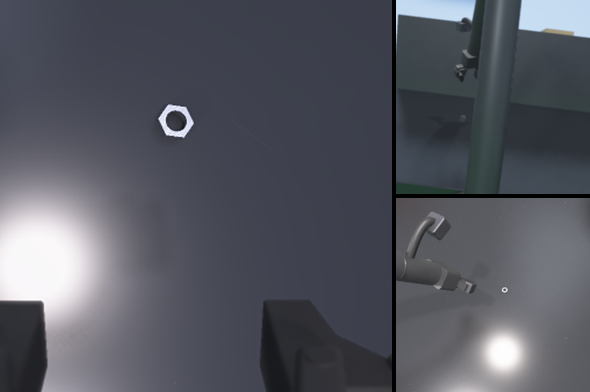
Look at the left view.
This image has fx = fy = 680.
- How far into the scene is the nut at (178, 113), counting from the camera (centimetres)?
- 27.9 centimetres.
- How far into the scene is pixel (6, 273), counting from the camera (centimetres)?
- 25.3 centimetres.
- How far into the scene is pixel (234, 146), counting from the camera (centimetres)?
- 28.8 centimetres.
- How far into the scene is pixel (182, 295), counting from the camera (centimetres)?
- 27.1 centimetres.
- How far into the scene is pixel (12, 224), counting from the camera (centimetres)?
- 25.6 centimetres.
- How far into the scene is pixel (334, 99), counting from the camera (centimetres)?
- 30.5 centimetres.
